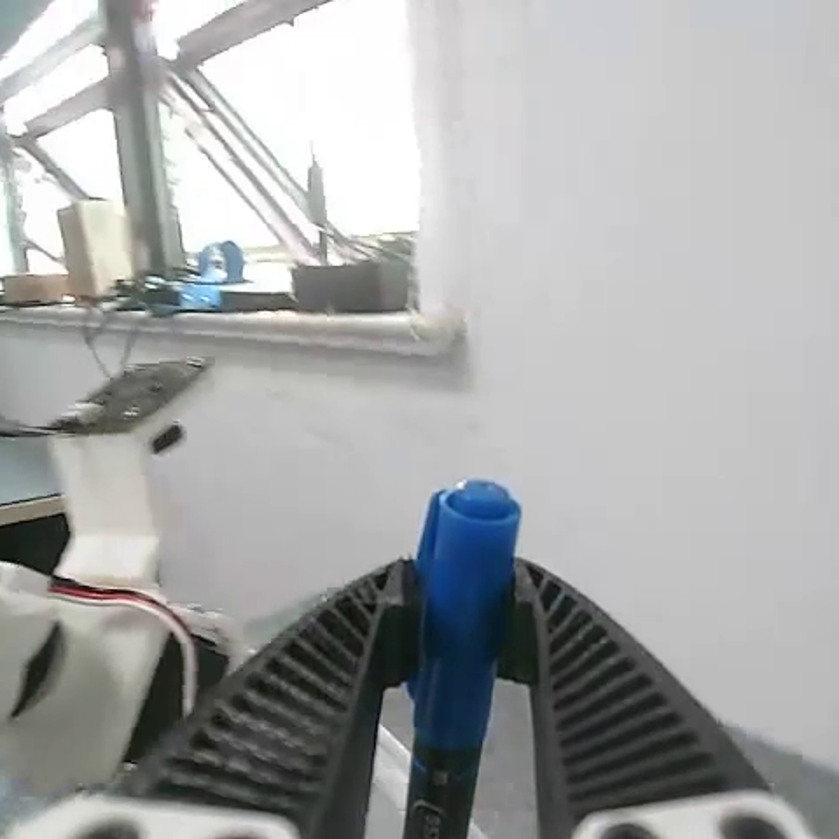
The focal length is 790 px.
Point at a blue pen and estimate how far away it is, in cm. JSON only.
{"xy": [465, 554], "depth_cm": 11.2}
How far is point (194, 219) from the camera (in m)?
1.54
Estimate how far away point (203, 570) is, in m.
1.32
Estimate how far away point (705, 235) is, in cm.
57.2
